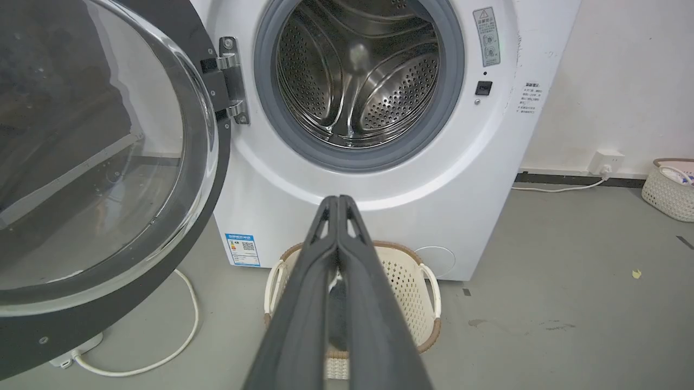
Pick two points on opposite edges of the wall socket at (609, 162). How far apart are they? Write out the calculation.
Actual span: about 11.3 cm
Endpoints: (590, 162), (622, 162)
Span in the image = 622 - 590 = 32 px
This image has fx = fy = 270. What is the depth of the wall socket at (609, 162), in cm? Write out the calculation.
Distance = focal length * actual span / span in the image = 270 * 11.3 / 32 = 95.3 cm
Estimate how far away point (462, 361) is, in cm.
51.7
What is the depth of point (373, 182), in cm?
52.4
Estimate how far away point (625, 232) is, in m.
0.823
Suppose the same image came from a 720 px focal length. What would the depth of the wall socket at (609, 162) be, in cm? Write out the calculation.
Distance = focal length * actual span / span in the image = 720 * 11.3 / 32 = 254.3 cm
